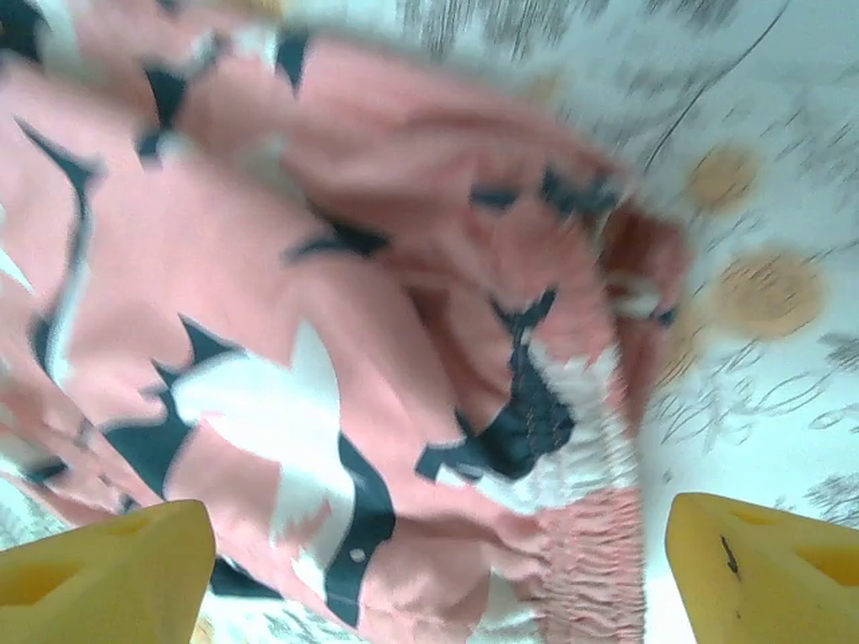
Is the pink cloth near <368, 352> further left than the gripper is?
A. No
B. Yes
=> B
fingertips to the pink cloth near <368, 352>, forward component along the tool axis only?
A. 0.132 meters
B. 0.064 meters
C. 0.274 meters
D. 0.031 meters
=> B
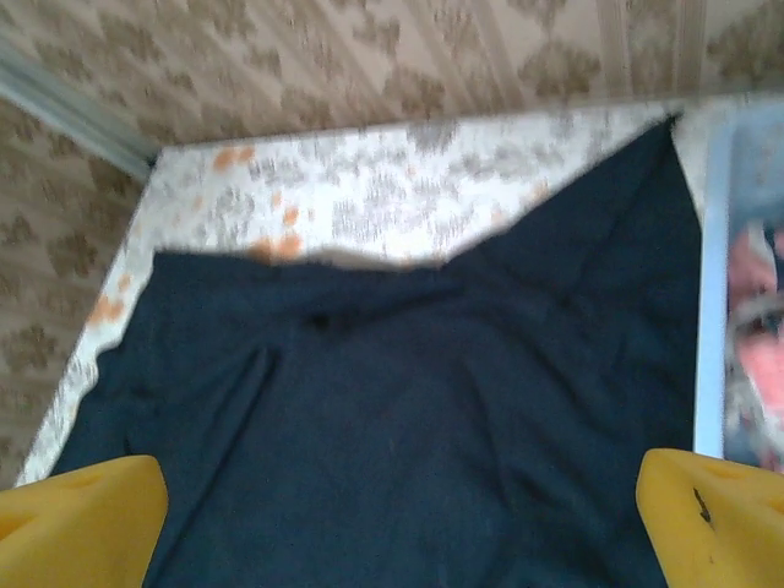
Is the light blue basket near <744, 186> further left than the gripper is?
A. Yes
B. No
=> B
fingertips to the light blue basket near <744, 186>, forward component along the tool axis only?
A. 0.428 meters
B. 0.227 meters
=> B
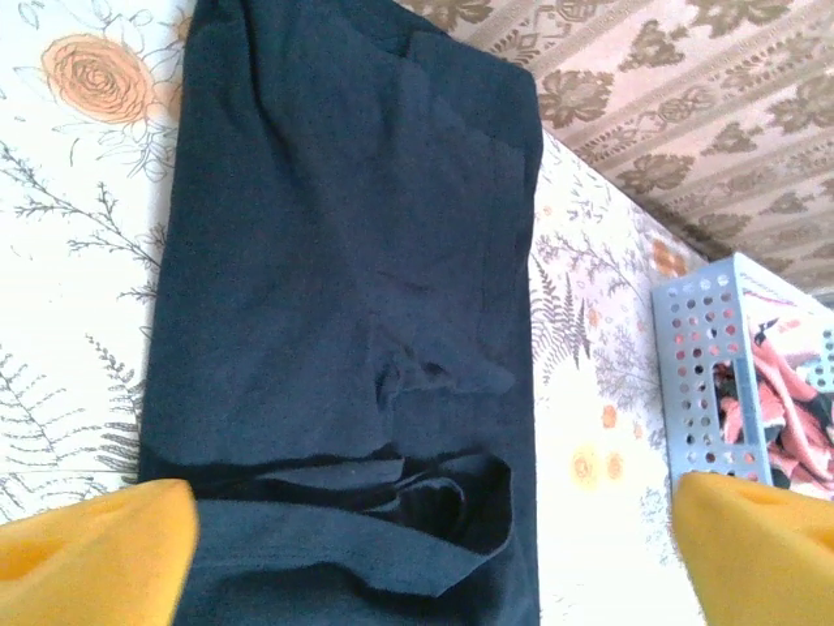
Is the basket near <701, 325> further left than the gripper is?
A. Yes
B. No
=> B
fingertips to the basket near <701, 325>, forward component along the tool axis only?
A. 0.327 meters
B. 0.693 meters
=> A
